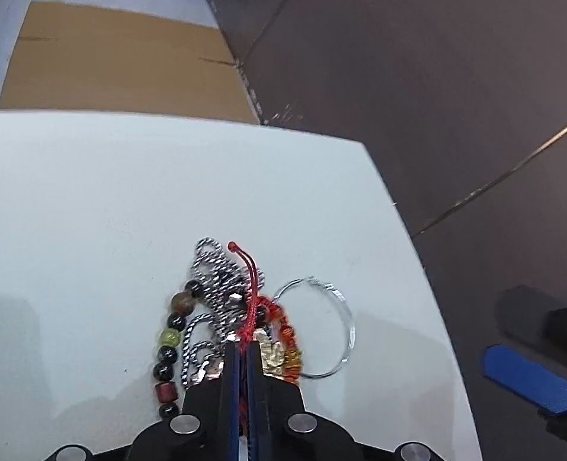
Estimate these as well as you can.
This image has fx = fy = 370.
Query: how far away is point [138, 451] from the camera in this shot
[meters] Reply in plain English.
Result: Point [138, 451] sits 0.060 meters from the camera.
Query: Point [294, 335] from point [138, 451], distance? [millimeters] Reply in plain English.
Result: distance from point [294, 335] to point [138, 451] is roughly 112 millimeters
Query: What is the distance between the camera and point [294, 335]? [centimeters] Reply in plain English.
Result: The range from the camera to point [294, 335] is 16.7 centimeters.
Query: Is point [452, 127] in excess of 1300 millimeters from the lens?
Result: no
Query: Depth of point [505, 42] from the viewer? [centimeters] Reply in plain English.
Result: The distance from the camera to point [505, 42] is 48.4 centimeters.
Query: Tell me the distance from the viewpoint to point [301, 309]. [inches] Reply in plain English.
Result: The camera sees point [301, 309] at a depth of 7.2 inches.
